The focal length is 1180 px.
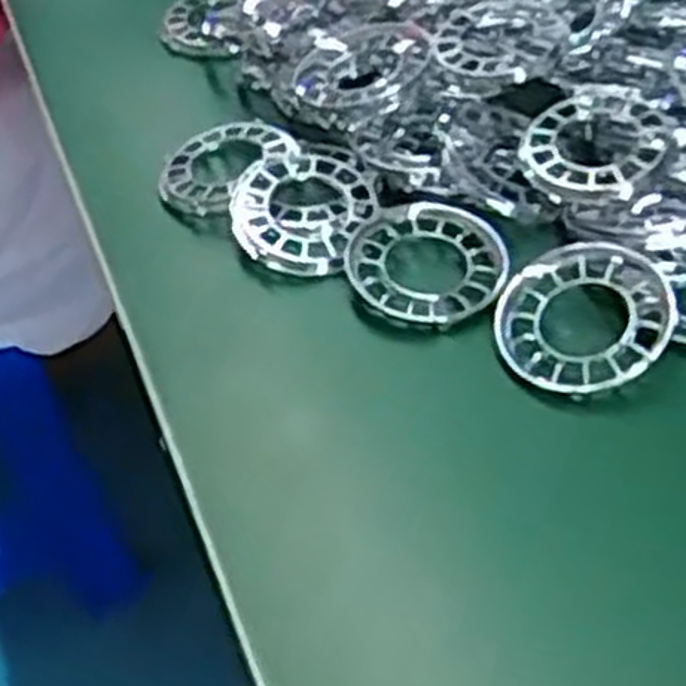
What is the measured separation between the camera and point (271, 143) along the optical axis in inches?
19.42

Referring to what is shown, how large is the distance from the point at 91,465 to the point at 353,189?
77.3 centimetres

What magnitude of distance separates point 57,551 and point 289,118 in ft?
2.562

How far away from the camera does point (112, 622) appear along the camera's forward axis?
1.179 metres

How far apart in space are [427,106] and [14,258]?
1.454 ft

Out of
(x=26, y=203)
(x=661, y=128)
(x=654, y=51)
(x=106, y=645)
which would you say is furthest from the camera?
(x=106, y=645)

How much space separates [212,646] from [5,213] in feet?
1.741

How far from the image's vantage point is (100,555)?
1.186m

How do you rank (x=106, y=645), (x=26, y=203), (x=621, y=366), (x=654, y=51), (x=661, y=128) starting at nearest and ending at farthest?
1. (x=621, y=366)
2. (x=661, y=128)
3. (x=654, y=51)
4. (x=26, y=203)
5. (x=106, y=645)

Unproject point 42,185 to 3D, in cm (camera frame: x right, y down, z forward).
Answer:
(-21.0, -10.9, 82.2)

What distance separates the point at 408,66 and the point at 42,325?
526 millimetres

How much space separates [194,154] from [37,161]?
1.153 ft

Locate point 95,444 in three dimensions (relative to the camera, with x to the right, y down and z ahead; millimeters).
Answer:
(-246, 101, 1164)

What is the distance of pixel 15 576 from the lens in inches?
46.79

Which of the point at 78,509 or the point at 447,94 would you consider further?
the point at 78,509

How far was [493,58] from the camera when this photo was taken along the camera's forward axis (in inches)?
19.56

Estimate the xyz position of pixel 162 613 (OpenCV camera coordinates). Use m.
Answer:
(-0.182, 0.273, 1.175)

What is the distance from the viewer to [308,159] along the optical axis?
0.469 meters

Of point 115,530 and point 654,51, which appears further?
point 115,530

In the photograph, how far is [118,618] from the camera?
1.181 m

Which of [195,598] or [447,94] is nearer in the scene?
[447,94]

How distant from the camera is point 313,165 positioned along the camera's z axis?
47.0cm

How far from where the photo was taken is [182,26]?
1.945ft
